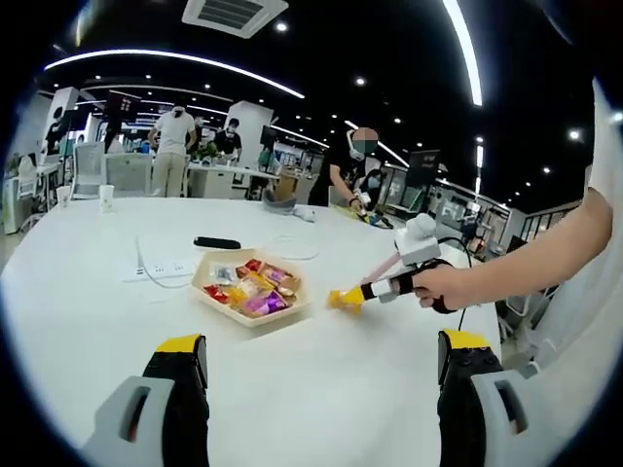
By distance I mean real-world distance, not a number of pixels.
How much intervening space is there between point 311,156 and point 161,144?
4384mm

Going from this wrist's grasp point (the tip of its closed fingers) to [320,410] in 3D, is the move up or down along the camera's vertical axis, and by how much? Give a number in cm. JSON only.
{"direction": "down", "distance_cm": 13.6}

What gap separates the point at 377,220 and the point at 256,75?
3.510 m

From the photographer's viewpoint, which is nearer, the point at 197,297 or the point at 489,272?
the point at 489,272

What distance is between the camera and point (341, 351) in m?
0.267

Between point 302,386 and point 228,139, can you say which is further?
point 228,139

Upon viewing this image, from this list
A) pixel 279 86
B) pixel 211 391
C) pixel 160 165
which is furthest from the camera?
pixel 279 86

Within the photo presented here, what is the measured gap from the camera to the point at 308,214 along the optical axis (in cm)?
92.7

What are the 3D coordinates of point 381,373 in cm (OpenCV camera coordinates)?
(8.9, 18.8, 23.7)

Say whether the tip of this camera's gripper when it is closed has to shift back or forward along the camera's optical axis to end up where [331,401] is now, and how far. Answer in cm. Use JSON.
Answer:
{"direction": "forward", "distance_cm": 5.9}

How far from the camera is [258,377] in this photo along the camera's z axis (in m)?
0.191

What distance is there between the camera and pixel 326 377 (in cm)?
21.6

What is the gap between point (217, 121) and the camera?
494.9 centimetres

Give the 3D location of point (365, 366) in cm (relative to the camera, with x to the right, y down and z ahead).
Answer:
(6.7, 17.9, 24.7)

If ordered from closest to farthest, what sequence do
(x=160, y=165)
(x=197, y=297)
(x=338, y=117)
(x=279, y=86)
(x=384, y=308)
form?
(x=197, y=297), (x=384, y=308), (x=160, y=165), (x=279, y=86), (x=338, y=117)

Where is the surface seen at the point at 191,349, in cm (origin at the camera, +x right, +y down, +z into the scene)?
(-6.2, 5.3, 7.5)

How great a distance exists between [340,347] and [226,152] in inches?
159.49

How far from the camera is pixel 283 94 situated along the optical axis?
13.926 ft

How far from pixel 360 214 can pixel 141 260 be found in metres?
1.287

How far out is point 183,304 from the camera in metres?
0.255

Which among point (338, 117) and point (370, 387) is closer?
point (370, 387)

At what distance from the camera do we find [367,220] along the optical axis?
133.7cm

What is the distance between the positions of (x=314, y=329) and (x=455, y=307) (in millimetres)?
223

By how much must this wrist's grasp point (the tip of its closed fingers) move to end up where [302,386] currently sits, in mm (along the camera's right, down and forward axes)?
(-16, 121, 71)

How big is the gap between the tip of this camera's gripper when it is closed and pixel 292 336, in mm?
179

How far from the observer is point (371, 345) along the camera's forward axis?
0.290 meters

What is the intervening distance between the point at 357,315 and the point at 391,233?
92.2 cm
